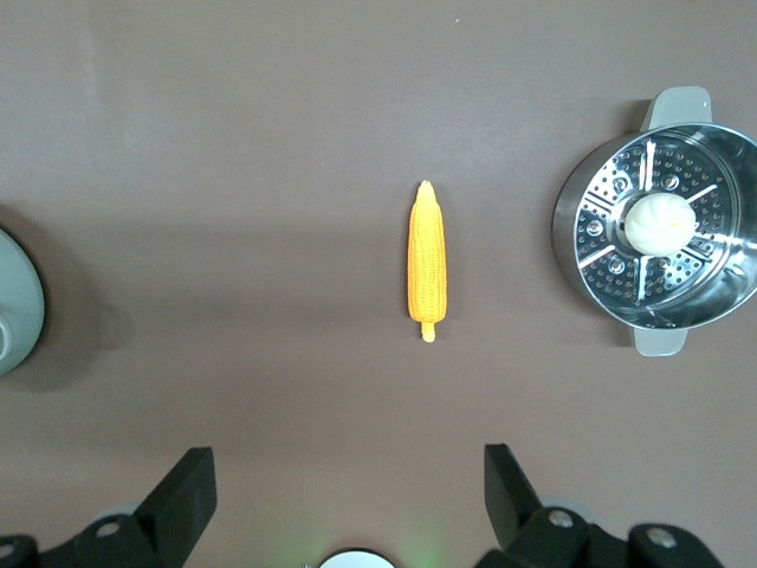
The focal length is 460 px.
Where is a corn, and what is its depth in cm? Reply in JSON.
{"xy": [427, 257], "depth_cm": 57.2}
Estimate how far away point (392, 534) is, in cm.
70.6
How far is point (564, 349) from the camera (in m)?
0.63
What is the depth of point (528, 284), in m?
0.61
